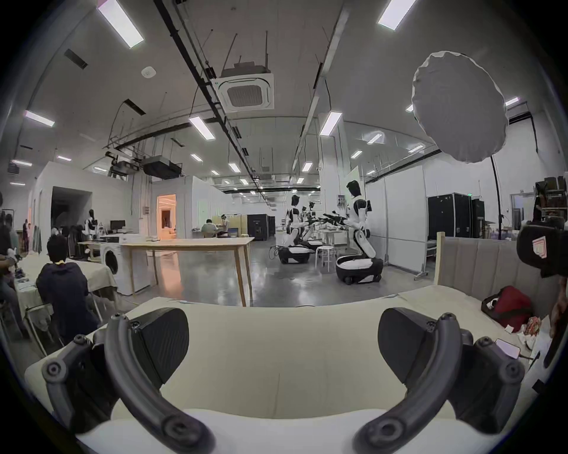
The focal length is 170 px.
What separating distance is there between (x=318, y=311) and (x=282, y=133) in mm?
7695

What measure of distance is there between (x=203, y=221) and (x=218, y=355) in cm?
730.5

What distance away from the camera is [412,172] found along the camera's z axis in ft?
7.126

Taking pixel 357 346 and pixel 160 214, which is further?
pixel 160 214

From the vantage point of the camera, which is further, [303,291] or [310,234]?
[310,234]

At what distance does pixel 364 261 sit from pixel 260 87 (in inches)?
130.68

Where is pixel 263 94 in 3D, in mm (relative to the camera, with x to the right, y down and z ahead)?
(-376, -2417, 2412)

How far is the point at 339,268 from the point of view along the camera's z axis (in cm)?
238.5

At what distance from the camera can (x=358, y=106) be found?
473.5 cm

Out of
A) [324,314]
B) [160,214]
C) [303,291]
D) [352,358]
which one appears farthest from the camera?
[160,214]

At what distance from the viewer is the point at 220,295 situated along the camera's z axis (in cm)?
211.4

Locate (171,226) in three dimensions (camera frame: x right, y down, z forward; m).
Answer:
(-4.911, -0.043, 6.299)

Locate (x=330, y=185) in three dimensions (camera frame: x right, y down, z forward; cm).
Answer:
(165.5, -150.4, 577.8)

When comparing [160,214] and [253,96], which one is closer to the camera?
[253,96]

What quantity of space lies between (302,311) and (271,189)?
782.5cm

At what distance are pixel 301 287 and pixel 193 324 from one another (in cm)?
190.8

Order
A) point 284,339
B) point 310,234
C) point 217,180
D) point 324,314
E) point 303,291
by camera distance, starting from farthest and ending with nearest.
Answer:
point 217,180, point 310,234, point 303,291, point 324,314, point 284,339

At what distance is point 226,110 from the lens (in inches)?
109.01

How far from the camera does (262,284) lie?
256.9 cm

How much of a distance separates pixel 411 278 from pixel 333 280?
131.2cm

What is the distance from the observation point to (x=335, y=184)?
5733 mm

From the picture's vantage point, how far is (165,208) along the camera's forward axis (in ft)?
20.586

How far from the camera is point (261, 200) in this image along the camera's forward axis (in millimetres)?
8396
